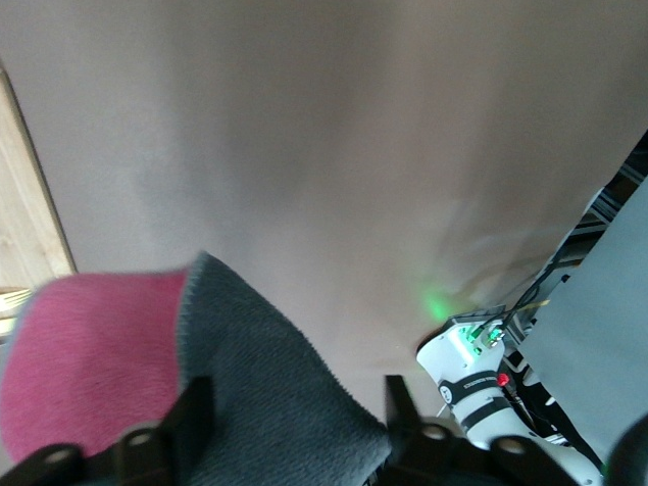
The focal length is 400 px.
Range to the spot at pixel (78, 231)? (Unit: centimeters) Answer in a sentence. The distance from the camera to the spot at pixel (78, 231) is 44.0 centimeters.
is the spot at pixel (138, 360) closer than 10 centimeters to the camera no
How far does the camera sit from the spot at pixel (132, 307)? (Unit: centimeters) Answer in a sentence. From the viewpoint of this photo, the spot at pixel (132, 307) is 19.4 centimeters away.
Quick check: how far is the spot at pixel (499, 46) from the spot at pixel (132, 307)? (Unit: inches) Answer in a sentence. From the spot at pixel (499, 46) to the spot at pixel (132, 307) it is 18.2 inches.
